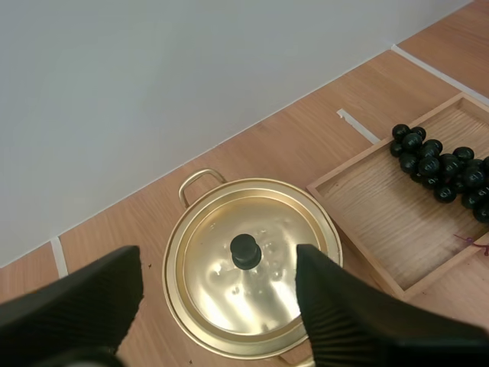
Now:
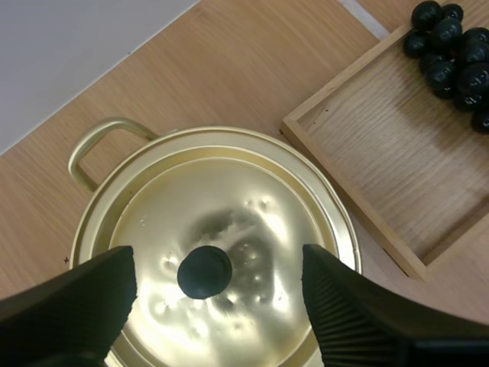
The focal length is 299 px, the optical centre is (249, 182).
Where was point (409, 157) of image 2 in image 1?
[395, 219]
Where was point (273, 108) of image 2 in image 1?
[301, 183]
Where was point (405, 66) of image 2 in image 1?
[392, 161]
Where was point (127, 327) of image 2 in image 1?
[191, 288]
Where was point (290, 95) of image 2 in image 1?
[314, 175]
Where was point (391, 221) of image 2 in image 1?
[381, 261]
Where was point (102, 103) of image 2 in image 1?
[193, 172]
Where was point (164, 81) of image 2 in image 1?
[234, 162]
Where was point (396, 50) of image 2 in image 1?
[386, 152]
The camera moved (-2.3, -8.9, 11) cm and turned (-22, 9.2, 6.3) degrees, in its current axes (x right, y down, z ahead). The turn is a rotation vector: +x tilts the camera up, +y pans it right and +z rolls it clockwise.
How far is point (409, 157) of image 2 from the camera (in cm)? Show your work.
Same point in image 1: (395, 219)
Lens distortion: small
Without the rotation = (395, 219) rotated by (22, -9.2, -6.3) degrees = (340, 90)
Parallax in x = 340 - 409 = -69 px
Pixels from centre = 340 - 249 = 91 px
Depth = (focal length · move right - pixels from centre · move ahead) / parallax = (299 · (-2.3) - 91 · 11) / (-69) = (-687.7 - 1001) / (-69) = -1688.7 / (-69) = 24.5 cm
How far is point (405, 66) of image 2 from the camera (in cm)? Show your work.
Same point in image 1: (392, 161)
Lens distortion: small
Without the rotation = (392, 161) rotated by (22, -9.2, -6.3) degrees = (339, 27)
Parallax in x = 339 - 405 = -66 px
Pixels from centre = 339 - 249 = 90 px
Depth = (focal length · move right - pixels from centre · move ahead) / parallax = (299 · (-2.3) - 90 · 11) / (-66) = (-687.7 - 990) / (-66) = -1677.7 / (-66) = 25.4 cm
